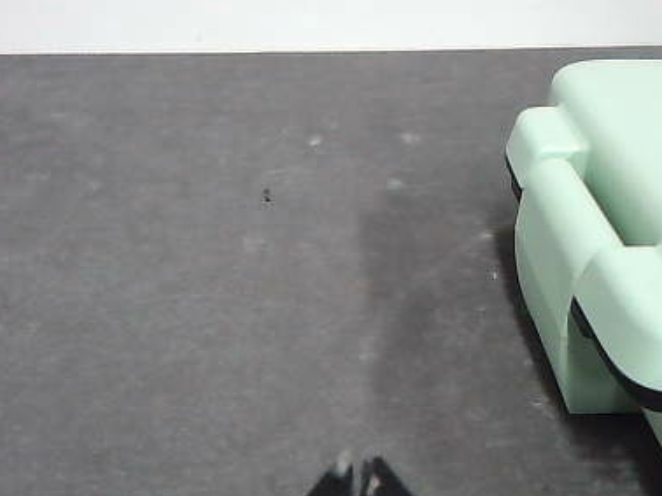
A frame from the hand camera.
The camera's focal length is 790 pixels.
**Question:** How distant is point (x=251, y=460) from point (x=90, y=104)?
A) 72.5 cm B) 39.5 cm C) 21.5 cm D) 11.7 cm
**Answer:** B) 39.5 cm

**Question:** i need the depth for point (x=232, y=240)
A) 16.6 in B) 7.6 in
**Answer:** A) 16.6 in

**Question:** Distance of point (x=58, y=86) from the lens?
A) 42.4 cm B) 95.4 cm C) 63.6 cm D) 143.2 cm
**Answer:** C) 63.6 cm

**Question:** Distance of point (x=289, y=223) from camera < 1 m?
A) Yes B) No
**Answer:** A) Yes

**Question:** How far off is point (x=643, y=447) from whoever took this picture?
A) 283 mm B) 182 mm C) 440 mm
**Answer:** A) 283 mm

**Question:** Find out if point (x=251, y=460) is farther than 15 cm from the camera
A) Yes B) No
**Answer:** A) Yes

